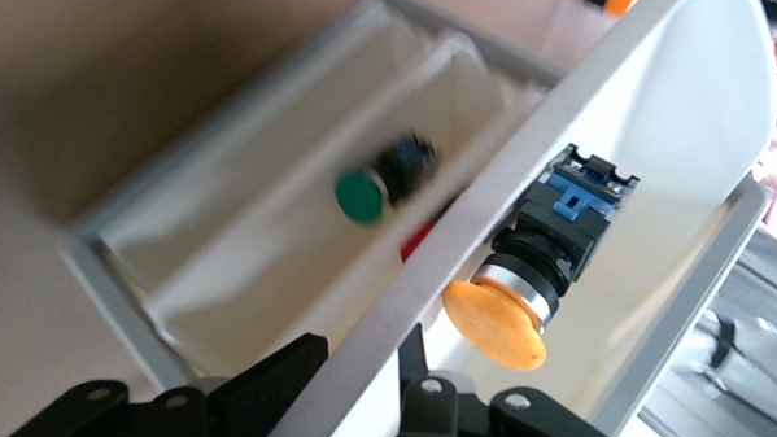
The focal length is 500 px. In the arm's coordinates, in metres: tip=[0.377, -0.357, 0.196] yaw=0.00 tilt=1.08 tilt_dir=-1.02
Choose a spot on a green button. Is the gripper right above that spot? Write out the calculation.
Green button: at (358, 196)
Going straight down, the gripper lands at: (77, 51)
Offset right in the picture: about 0.081 m
Offset up in the picture: about -0.107 m
Picture right, in the arm's axes = (cos(yaw), sin(yaw)) = (cos(0.00), sin(0.00)) = (1.000, 0.000)
Picture up, in the arm's axes = (-sin(yaw), cos(yaw)) = (0.000, 1.000)
Move = offset right * picture right + offset up * picture up = 0.081 * (1.000, 0.000) + (-0.107) * (0.000, 1.000) = (0.081, -0.107) m
Target = tip + move = (0.377, -0.357) + (0.081, -0.107) = (0.458, -0.464) m
Length of the move = sqrt(0.081^2 + (-0.107)^2) = 0.134 m
Lined up (within 0.02 m)? 0.134 >= 0.02, so no
